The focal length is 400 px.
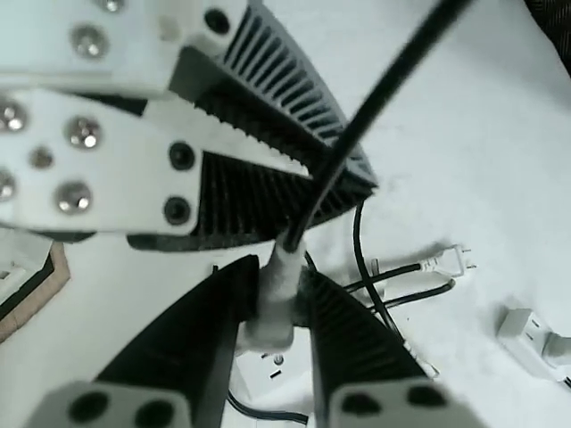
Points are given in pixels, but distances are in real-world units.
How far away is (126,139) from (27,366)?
20.7 centimetres

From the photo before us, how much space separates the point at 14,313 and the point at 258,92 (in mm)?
214

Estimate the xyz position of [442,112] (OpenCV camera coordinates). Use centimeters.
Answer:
(13.2, -9.0, 35.6)

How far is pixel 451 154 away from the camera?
13.56 inches

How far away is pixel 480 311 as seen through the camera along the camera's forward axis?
307 millimetres

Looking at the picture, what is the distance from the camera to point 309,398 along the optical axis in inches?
9.94

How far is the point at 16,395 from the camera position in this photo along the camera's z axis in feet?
0.688

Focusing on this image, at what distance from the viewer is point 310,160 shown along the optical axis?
10.4cm

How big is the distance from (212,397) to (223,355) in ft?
0.037

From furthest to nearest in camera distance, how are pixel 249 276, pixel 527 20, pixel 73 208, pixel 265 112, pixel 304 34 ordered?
pixel 527 20 > pixel 304 34 > pixel 249 276 > pixel 265 112 > pixel 73 208

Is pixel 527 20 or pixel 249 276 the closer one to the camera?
pixel 249 276

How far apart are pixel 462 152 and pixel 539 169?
82mm

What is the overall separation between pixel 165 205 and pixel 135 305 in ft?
0.606

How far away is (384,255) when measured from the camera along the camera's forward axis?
0.975 ft

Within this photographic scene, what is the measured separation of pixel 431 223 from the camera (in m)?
0.318

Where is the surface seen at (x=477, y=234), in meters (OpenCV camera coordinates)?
(0.149, 0.017, 0.327)

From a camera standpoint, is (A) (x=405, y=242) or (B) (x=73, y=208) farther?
(A) (x=405, y=242)

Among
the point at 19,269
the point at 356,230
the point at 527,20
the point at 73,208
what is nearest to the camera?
the point at 73,208

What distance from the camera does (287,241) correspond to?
103 mm

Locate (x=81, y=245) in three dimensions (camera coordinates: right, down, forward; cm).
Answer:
(-12.6, 1.9, 24.0)

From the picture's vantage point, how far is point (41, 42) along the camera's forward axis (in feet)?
0.202

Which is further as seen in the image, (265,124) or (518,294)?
(518,294)

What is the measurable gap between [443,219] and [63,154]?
30.2 centimetres
